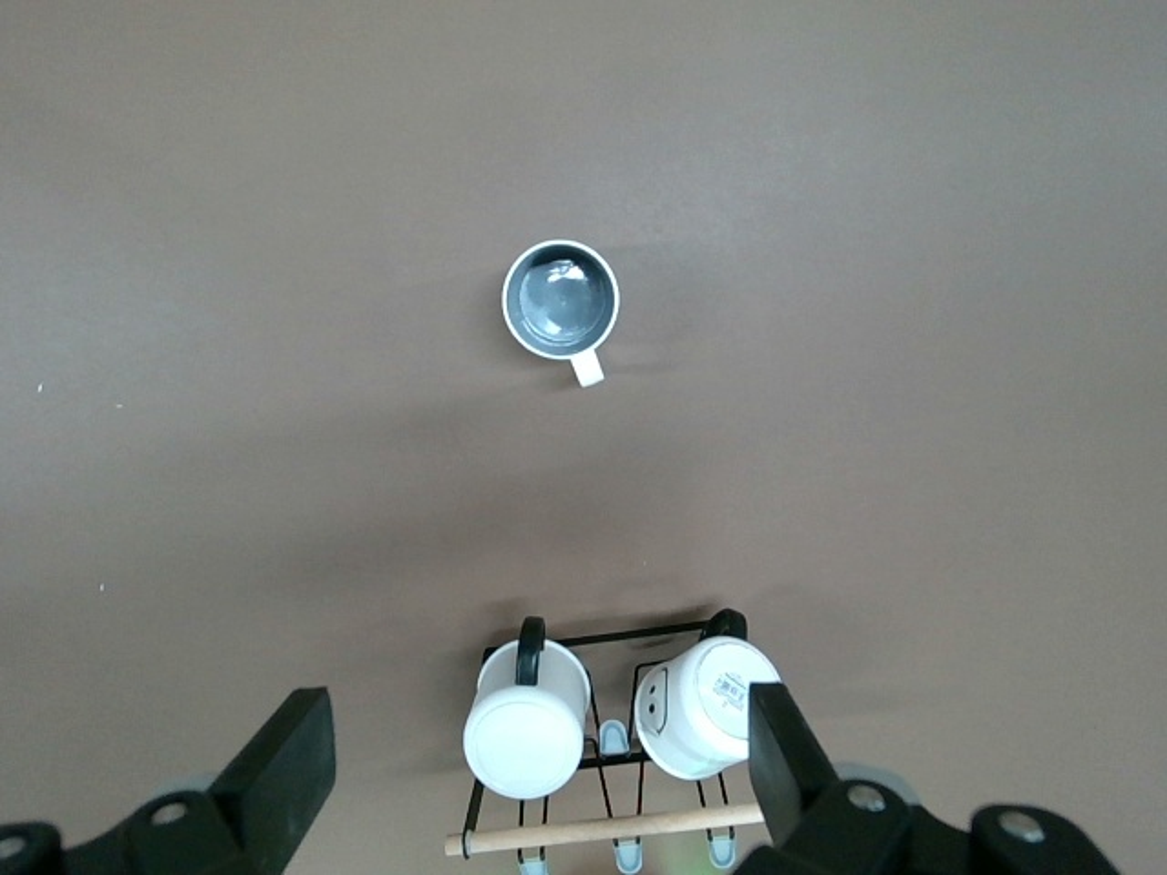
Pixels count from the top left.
Side to side, the width of the cup at (560, 292) is about 8.7 centimeters.
